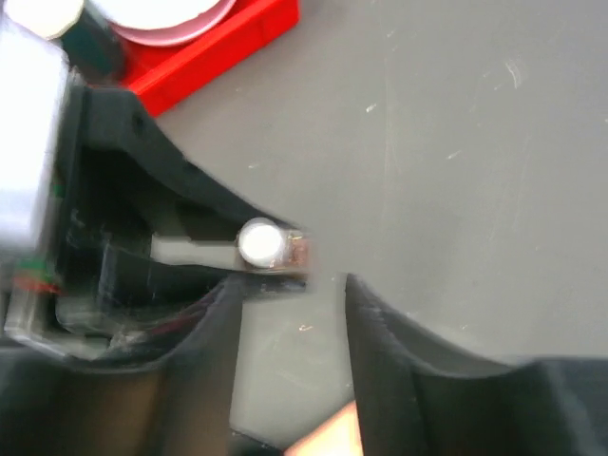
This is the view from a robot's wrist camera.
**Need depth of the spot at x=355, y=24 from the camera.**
483 mm.

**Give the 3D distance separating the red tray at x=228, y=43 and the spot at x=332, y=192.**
213 mm.

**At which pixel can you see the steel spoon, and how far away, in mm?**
Steel spoon not found.

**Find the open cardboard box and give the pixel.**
No open cardboard box visible.

